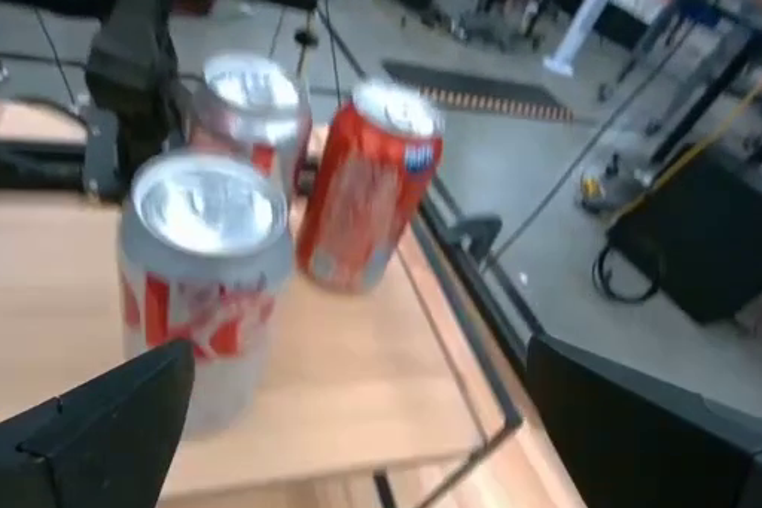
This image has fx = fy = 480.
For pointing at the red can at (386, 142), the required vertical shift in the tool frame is up.
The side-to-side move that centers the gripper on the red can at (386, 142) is 0.02 metres right.
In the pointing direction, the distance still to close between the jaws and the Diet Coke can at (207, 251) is 0.06 metres.
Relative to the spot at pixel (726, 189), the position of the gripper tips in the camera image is lower.
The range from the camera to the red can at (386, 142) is 0.25 metres.
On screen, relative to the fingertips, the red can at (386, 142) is higher.
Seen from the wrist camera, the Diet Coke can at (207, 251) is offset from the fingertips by 0.05 metres left.
